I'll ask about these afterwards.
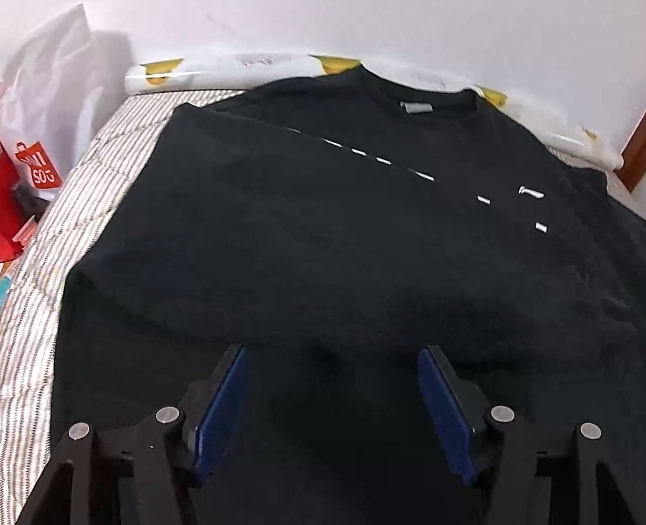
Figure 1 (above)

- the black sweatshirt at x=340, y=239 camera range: 20.6 cm
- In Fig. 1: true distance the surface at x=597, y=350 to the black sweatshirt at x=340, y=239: 21.2 cm
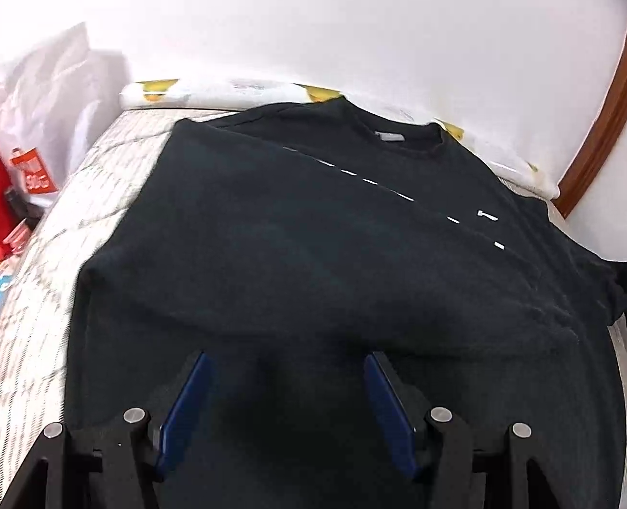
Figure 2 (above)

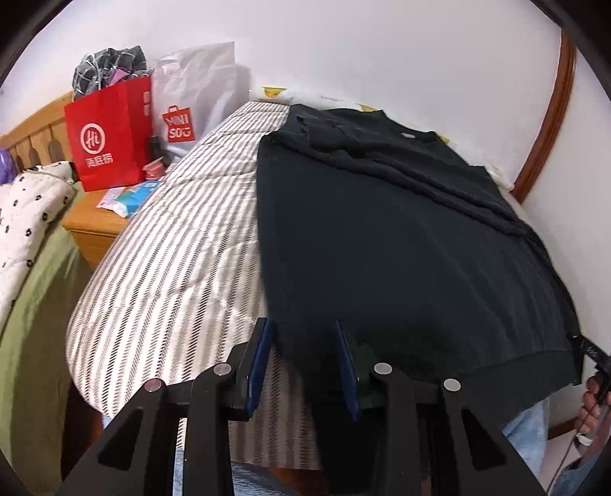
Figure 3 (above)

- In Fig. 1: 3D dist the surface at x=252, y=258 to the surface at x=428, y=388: 12.8 cm
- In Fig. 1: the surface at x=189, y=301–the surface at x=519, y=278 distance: 22.3 cm
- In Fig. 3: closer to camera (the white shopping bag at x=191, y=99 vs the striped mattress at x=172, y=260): the striped mattress
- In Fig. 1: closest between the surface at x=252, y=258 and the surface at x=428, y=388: the surface at x=428, y=388
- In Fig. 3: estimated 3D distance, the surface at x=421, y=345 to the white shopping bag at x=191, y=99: 57.0 cm
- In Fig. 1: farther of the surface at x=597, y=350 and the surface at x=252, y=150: the surface at x=252, y=150
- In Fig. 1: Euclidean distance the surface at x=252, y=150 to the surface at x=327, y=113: 10.8 cm
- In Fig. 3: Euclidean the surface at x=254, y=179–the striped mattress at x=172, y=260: 12.0 cm
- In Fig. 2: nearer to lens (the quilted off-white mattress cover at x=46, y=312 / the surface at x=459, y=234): the quilted off-white mattress cover at x=46, y=312
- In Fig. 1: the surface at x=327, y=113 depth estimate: 31.6 cm
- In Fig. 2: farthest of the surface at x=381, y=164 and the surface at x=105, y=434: the surface at x=381, y=164
